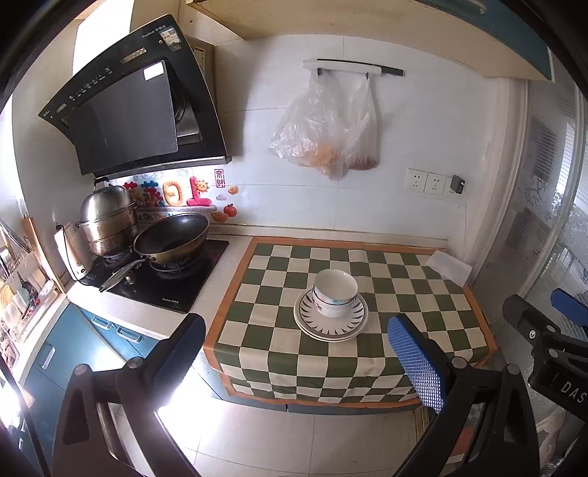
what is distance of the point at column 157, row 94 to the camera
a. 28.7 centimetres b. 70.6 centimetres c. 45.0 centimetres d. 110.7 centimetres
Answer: c.
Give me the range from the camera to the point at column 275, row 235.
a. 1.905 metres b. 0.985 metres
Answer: b.
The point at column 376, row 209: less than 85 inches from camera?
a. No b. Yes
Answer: b.
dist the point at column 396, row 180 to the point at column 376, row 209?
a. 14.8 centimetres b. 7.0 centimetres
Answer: a.
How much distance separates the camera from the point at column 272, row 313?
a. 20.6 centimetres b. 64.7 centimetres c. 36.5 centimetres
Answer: b.
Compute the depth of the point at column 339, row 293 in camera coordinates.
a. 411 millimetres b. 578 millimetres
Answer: b.
